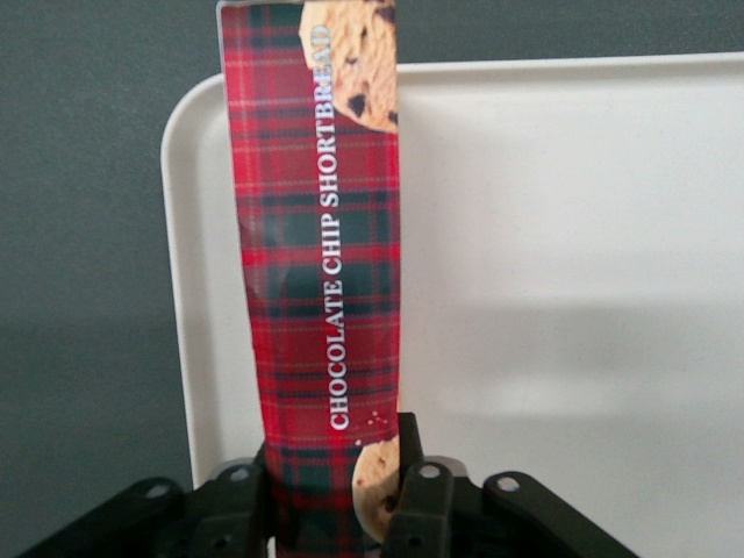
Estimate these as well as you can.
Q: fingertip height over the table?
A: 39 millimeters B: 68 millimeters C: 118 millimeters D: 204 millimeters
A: A: 39 millimeters
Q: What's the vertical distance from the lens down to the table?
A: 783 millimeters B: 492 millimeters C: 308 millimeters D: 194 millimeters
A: D: 194 millimeters
